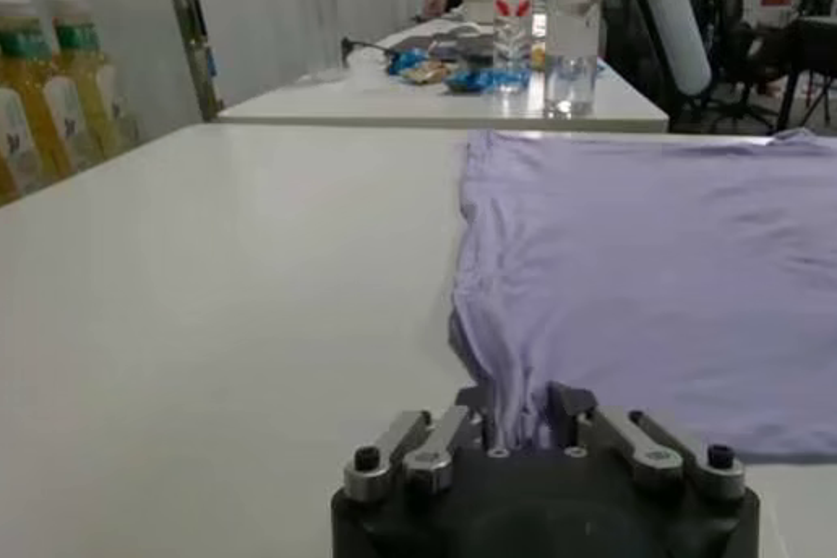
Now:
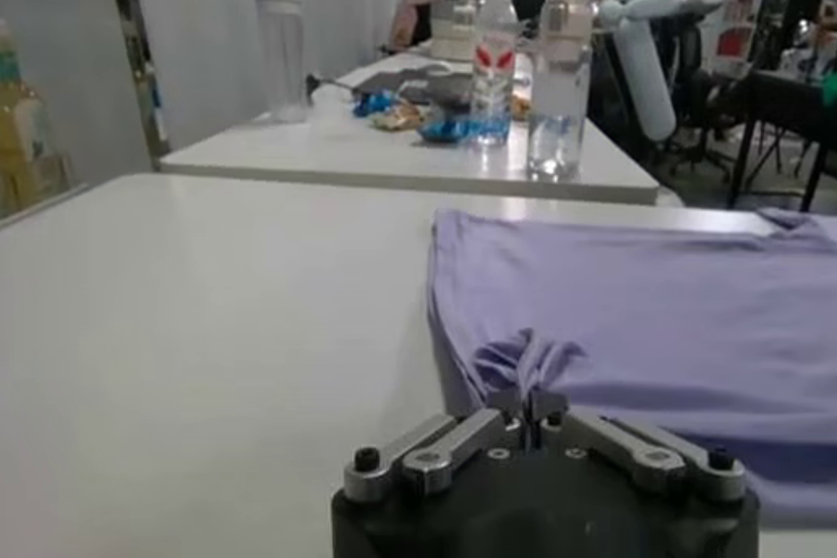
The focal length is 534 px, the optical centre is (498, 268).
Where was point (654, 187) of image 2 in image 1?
[664, 119]
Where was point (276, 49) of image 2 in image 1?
[313, 13]
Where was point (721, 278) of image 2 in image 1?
[708, 183]
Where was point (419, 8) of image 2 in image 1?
out of view
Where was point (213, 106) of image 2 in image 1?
[258, 81]
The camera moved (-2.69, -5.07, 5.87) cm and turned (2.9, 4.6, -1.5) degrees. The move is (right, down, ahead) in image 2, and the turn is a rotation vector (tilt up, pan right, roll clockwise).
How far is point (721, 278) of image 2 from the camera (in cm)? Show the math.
Same point in image 1: (708, 183)
Lens distortion: small
Corrected for the turn = (708, 183) rotated by (-2.9, -4.6, 1.5) degrees = (660, 217)
Parallax in x = 660 - 721 = -61 px
Pixels from centre = 660 - 498 = 162 px
Depth = (focal length · move right - pixels from centre · move ahead) / parallax = (534 · (-2.69) - 162 · 5.87) / (-61) = (-1436.46 - 950.94) / (-61) = -2387.4 / (-61) = 39.1 cm
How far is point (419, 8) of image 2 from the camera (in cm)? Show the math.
Same point in image 1: out of view, so can't triangulate
Depth by eye ≈ 431.7 cm
